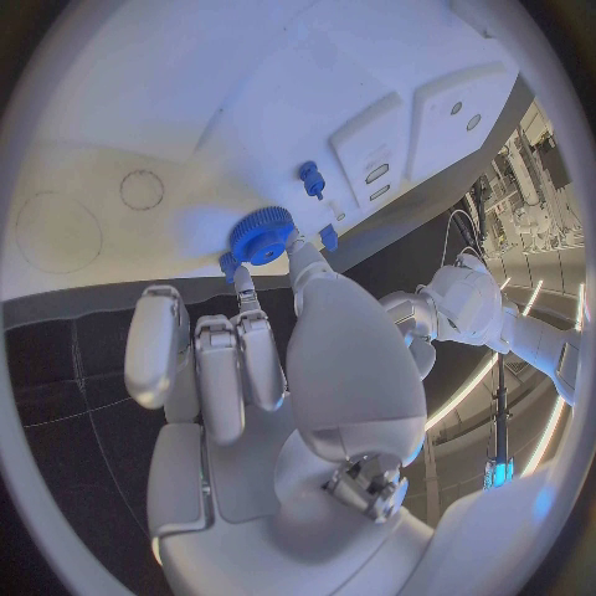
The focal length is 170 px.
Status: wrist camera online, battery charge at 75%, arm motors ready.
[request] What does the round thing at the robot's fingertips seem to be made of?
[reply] Plastic
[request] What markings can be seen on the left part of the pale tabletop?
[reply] Thin drawn circle outlines
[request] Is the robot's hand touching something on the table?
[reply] Yes, it is
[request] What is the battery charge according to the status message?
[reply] 75%
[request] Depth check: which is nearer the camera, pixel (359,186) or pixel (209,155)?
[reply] pixel (209,155)
